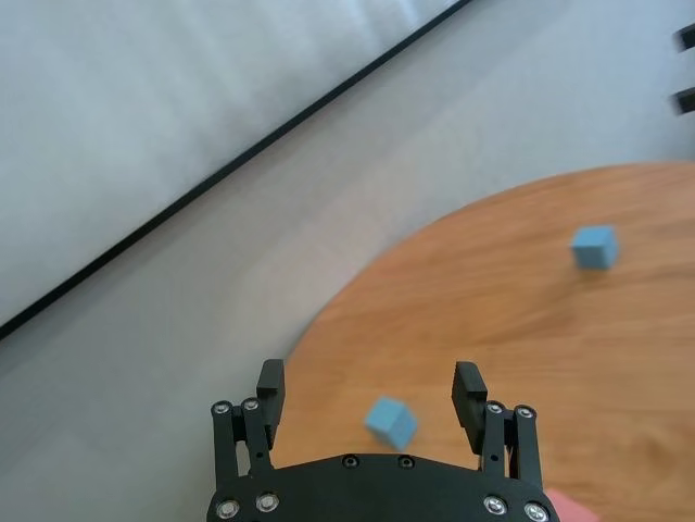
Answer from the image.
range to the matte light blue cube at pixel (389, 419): 36.5 cm.
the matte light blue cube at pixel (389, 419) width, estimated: 4.1 cm.
